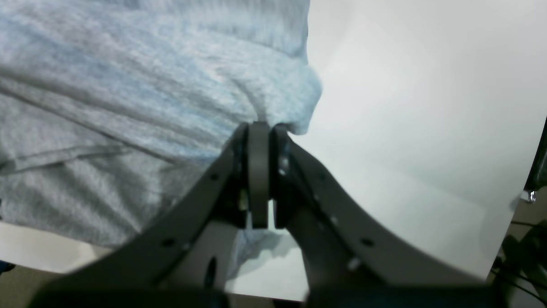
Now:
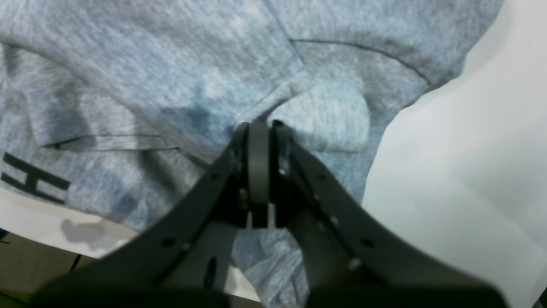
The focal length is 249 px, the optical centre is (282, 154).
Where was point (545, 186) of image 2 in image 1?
[441, 144]
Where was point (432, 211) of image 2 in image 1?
[342, 184]
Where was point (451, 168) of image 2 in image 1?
[345, 143]
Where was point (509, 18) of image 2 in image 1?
[348, 16]
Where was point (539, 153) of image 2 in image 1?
[422, 117]
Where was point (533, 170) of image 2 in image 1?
[422, 132]
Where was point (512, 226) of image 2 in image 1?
[425, 185]
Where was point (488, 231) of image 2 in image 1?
[403, 193]
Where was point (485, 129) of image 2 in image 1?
[363, 105]
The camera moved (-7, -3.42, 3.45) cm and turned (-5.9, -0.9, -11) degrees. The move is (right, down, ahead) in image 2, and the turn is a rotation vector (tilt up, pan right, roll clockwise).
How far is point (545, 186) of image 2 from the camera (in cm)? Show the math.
Match in image 1: (441, 144)
Lens distortion: too large to triangulate
Depth by eye ≈ 23.0 cm
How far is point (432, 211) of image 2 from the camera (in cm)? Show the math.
Match in image 1: (342, 184)
Lens distortion: small
Corrected for the turn = (342, 184) rotated by (5.9, 0.9, 11) degrees = (341, 170)
Disparity in x = 341 − 432 = -91 px
Pixels from centre = 341 − 282 = 59 px
Depth = (focal length × move right − pixels from centre × move ahead) ÷ disparity = (249 × (-7) − 59 × 3.45) ÷ (-91) = (-1743 − 203.55) ÷ (-91) = -1946.55 ÷ (-91) = 21.4 cm
